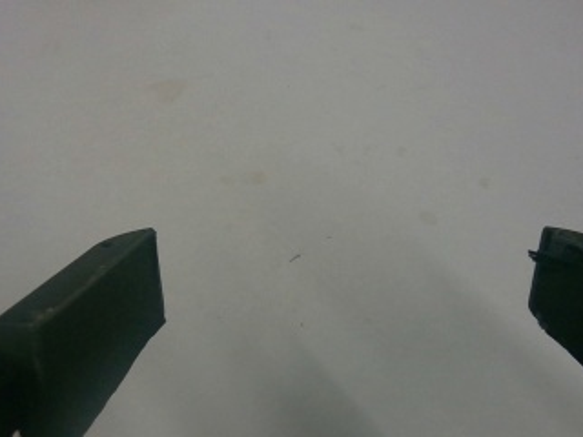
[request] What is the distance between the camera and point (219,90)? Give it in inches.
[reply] Maybe 9.8 in.
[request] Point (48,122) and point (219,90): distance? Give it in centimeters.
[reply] My estimate is 9.8 cm.
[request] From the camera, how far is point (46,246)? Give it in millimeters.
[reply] 183 mm.
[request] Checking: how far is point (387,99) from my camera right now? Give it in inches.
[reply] Looks like 9.8 in.
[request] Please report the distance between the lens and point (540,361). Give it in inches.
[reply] Approximately 6.2 in.
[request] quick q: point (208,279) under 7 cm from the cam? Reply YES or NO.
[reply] NO
